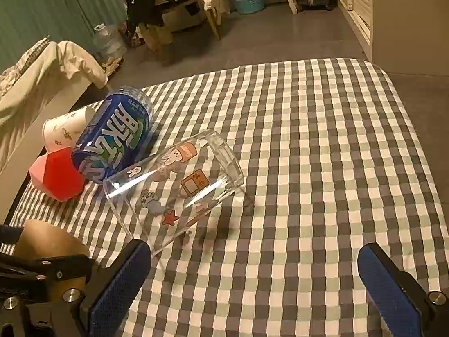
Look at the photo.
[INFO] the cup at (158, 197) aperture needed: 57 mm
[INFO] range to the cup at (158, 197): 158 mm
